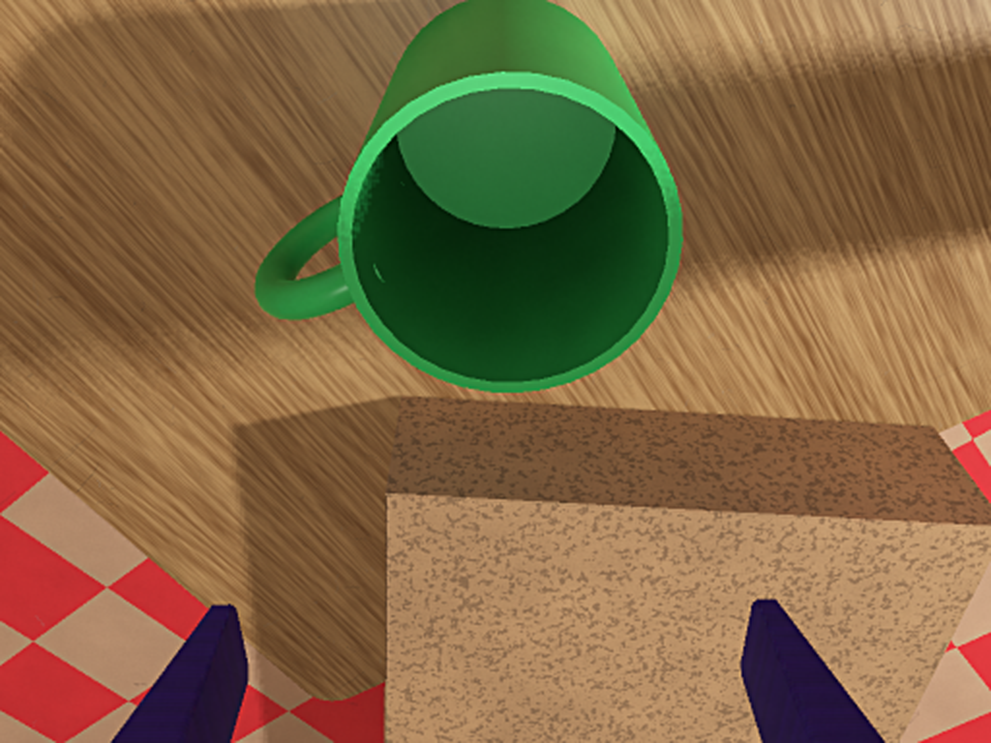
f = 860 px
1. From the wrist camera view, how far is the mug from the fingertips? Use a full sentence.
Measured at the fingertips, my distance to the mug is 18.0 centimeters.
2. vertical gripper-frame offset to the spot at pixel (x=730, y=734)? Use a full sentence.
Viewed through the wrist-mounted camera, the spot at pixel (x=730, y=734) is displaced vertically from the gripper's boresight by 19.5 centimeters down.
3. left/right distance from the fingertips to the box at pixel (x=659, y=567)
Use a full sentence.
To line the gripper up with the box, it needs to move 5.6 centimeters right.
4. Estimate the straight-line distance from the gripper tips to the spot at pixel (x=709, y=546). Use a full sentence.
Measured from the fingertips, the spot at pixel (x=709, y=546) is 17.6 centimeters away.
